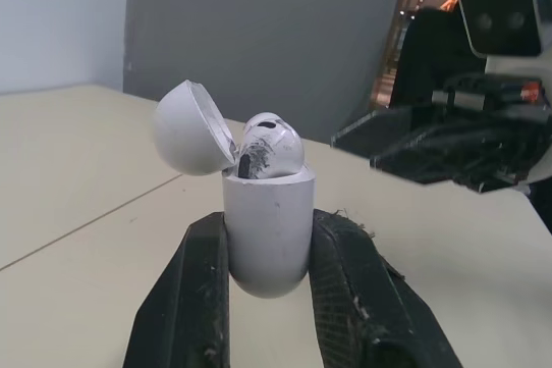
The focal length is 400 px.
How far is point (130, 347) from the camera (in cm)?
6.1
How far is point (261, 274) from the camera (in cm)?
8.3
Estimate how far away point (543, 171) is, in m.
0.195
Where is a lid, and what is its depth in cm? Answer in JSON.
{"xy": [192, 140], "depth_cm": 8.7}
